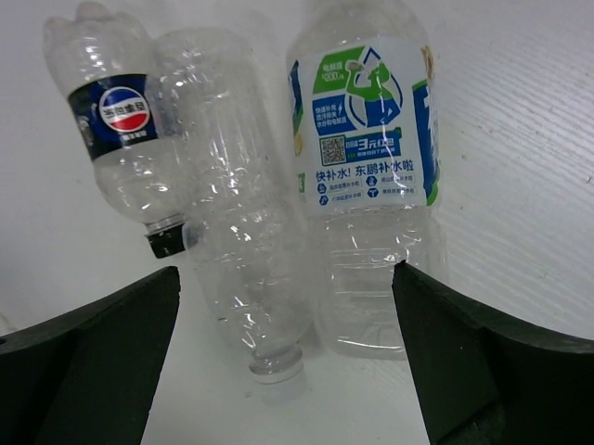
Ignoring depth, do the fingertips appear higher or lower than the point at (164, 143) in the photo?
Lower
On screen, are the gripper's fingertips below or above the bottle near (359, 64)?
Below
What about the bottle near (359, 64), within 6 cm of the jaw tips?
No
